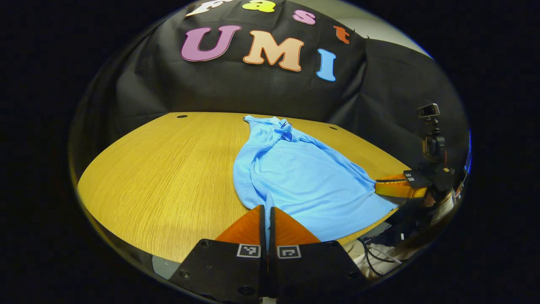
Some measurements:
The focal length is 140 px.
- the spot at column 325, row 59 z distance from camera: 22.4 inches.
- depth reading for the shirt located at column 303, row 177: 9.1 inches.
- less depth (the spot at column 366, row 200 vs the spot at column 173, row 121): The spot at column 366, row 200.
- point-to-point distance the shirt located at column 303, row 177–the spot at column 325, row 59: 32.8 inches.
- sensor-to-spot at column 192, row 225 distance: 4.5 inches.
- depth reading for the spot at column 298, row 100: 27.4 inches.
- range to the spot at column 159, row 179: 6.2 inches.
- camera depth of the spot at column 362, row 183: 8.8 inches.
